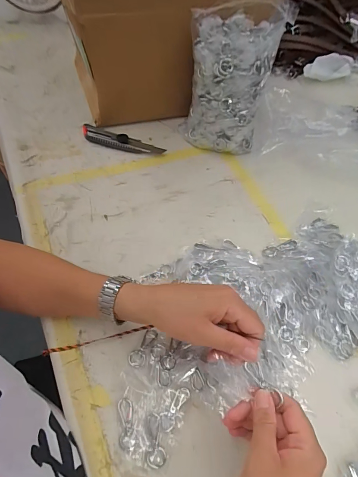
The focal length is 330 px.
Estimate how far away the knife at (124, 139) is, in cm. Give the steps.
Opposite edges: (82, 131), (164, 153)
Actual span across the view ≈ 16.6 cm
Span in the image = √((164 − 82)² + (153 − 131)²) = 85 px
Depth = focal length × actual span ÷ span in the image = 330 × 16.6 ÷ 85 = 64.4 cm
